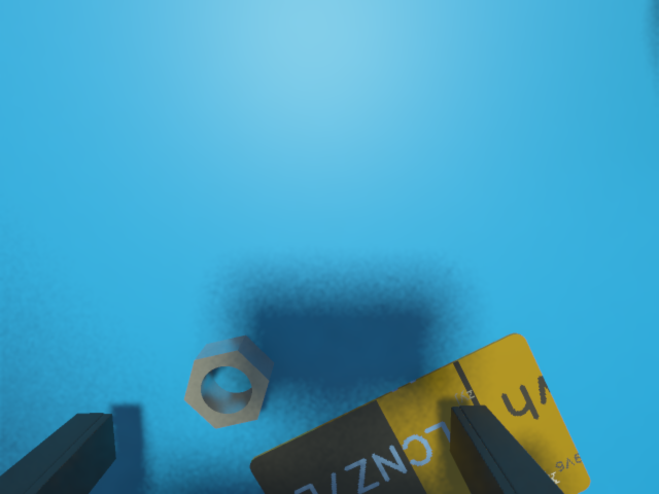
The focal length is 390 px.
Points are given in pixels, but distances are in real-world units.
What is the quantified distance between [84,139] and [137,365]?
0.06m

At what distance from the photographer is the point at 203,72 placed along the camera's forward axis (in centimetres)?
9.6

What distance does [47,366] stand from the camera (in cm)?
10.8

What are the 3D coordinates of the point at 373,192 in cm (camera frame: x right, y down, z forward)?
(1.1, -1.4, 10.1)

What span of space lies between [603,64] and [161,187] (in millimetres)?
115

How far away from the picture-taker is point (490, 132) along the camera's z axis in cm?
9.9

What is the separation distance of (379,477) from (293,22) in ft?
0.41

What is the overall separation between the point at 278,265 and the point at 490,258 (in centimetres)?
5.6

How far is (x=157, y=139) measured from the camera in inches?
3.88

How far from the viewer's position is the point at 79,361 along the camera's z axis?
0.11 metres

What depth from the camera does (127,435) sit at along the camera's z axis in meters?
0.11

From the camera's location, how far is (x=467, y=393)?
0.11 m

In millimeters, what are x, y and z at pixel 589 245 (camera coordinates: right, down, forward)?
(69, 0, 104)

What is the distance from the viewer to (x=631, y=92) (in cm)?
9.8
